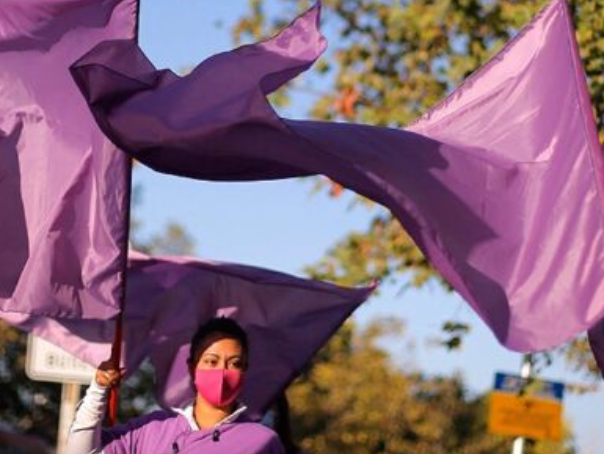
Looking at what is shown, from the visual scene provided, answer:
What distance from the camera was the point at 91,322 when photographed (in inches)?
329

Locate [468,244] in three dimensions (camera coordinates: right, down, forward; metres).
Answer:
(0.55, 0.06, 6.31)

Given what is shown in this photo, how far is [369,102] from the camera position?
55.6 ft

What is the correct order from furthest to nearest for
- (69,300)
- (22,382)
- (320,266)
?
(22,382)
(320,266)
(69,300)

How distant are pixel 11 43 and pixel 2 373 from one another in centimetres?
4937

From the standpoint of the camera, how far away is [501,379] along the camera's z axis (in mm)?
17232

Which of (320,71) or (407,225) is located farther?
(320,71)

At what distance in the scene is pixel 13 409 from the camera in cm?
5749

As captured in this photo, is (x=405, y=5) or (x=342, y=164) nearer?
(x=342, y=164)

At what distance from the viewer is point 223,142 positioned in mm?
6426

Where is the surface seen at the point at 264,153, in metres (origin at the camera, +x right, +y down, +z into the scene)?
(-0.13, -0.25, 6.50)

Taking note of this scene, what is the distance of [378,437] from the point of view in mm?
66788

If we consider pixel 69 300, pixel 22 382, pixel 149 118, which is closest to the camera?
pixel 149 118

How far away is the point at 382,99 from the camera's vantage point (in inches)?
667

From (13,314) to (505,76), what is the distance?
2440mm

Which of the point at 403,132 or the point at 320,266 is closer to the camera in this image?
the point at 403,132

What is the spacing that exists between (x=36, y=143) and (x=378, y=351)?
5836cm

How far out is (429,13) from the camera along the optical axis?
16.0 meters

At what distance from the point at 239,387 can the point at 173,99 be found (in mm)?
2055

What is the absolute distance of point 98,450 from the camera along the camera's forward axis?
788 centimetres

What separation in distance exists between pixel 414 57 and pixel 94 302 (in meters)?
9.45

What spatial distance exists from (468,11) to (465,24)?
149mm

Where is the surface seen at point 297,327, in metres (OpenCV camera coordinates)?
(-0.02, 0.52, 9.89)
